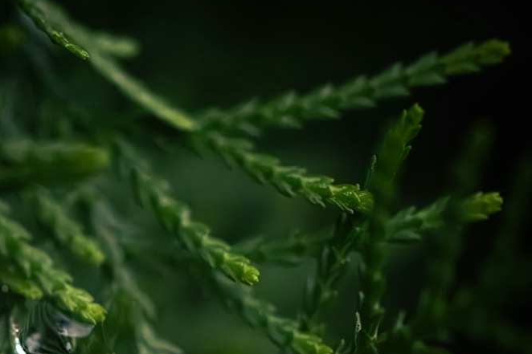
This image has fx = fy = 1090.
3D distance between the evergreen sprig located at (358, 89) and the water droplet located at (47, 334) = 1.0 inches.
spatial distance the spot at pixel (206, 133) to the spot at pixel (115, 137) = 0.3 inches.
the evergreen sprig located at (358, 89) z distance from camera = 2.8 inches.
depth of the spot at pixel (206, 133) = 2.9 inches.
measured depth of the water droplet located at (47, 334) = 2.6 inches.
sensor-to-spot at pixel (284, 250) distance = 2.8 inches.
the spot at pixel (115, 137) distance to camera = 3.1 inches.
